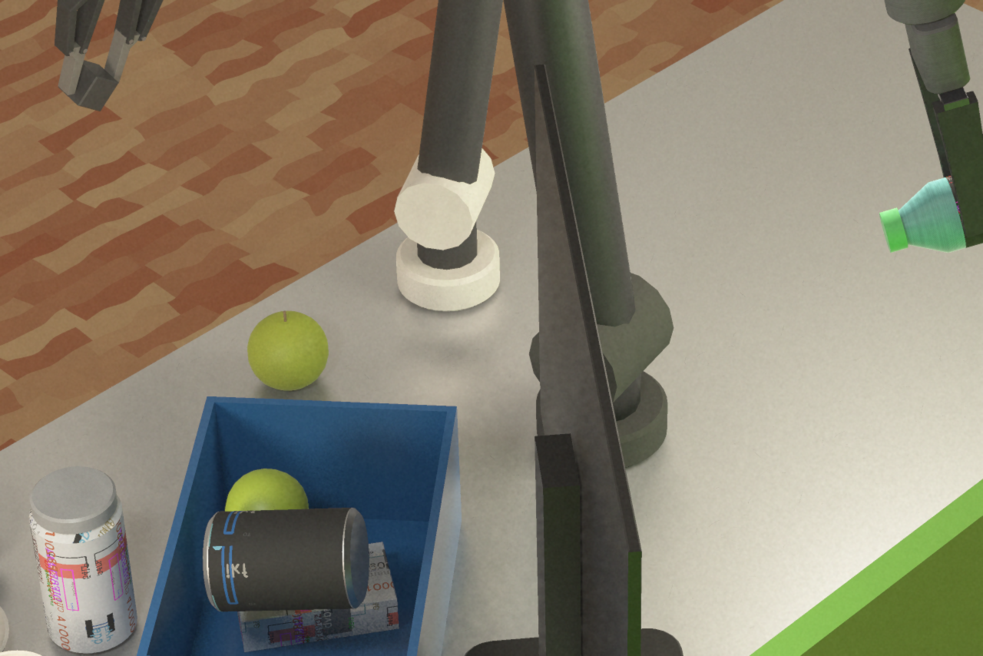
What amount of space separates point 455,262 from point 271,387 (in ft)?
0.67

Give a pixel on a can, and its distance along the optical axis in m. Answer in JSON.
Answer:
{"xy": [286, 559], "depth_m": 2.052}

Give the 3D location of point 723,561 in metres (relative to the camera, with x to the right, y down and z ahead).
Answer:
(0.186, 0.186, 2.261)

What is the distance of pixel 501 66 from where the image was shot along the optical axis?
4141 millimetres

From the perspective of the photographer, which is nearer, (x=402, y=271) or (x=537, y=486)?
(x=537, y=486)

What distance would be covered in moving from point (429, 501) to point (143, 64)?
2008 millimetres

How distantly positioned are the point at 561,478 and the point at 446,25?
57.6 centimetres

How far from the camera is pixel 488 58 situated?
2387mm

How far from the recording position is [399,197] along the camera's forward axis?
8.100ft

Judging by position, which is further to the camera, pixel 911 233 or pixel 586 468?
pixel 911 233

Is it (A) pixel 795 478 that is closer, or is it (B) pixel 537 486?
(B) pixel 537 486

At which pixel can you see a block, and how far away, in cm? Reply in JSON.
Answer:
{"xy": [93, 87], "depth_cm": 251.1}

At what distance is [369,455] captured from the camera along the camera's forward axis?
2265 millimetres

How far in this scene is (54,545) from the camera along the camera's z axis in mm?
2121

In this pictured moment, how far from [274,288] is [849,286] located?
1330mm

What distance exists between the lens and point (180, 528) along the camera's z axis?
6.982 ft

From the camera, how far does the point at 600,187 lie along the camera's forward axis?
7.302 feet

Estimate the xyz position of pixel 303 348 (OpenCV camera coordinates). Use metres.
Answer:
(-0.160, 0.017, 2.407)

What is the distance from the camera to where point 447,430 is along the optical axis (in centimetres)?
221.1
